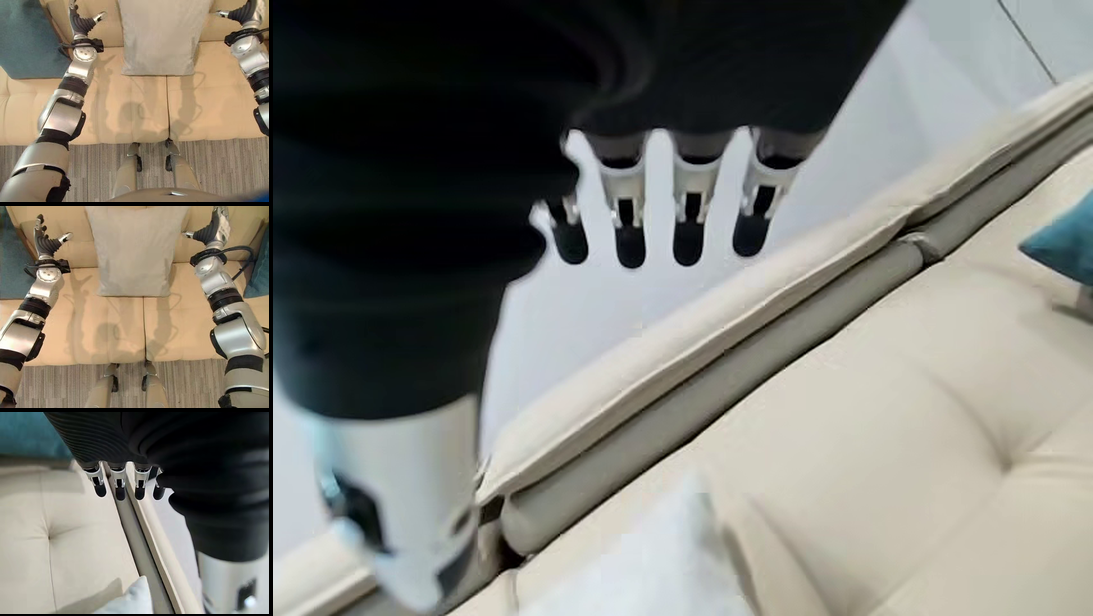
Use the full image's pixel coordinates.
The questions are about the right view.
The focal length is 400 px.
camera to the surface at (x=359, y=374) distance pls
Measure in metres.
That's 0.062 metres.
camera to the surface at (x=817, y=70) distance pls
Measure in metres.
That's 0.067 metres.
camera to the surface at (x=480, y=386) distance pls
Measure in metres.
That's 0.075 metres.
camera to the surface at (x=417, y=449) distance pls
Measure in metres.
That's 0.074 metres.
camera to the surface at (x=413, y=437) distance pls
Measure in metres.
That's 0.072 metres.
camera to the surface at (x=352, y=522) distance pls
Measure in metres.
That's 0.082 metres.
